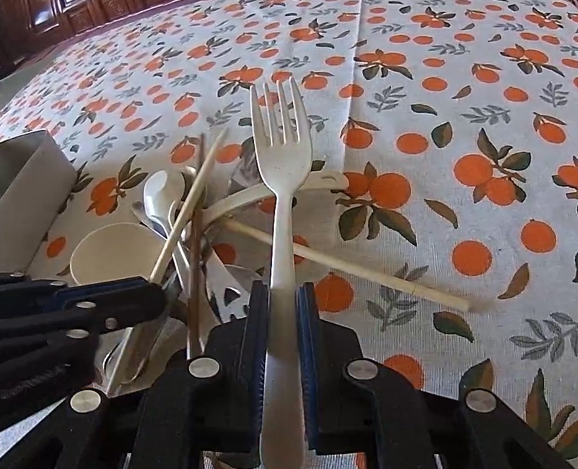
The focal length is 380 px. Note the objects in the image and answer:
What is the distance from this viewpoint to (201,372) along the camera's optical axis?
0.079 meters

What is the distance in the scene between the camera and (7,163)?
0.321 m

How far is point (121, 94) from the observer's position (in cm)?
41.1

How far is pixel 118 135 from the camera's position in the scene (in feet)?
1.128

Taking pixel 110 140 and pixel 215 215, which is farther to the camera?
pixel 110 140

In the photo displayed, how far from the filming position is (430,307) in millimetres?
167

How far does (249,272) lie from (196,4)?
24.56 inches

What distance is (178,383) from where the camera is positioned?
0.075 metres

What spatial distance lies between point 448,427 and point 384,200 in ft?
0.516

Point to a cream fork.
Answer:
(282,216)

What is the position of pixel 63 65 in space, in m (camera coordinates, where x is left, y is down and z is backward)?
(0.463, -0.337, -0.625)

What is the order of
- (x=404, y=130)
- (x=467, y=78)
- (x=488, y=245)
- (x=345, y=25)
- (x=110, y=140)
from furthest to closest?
(x=345, y=25)
(x=110, y=140)
(x=467, y=78)
(x=404, y=130)
(x=488, y=245)

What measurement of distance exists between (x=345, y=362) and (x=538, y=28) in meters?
0.412

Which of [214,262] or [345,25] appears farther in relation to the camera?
[345,25]

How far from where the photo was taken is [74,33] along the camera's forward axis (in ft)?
4.519

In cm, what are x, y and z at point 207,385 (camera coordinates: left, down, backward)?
(1.7, 3.3, -7.6)

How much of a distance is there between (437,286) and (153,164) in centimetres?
23.3

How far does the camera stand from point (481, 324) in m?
0.155
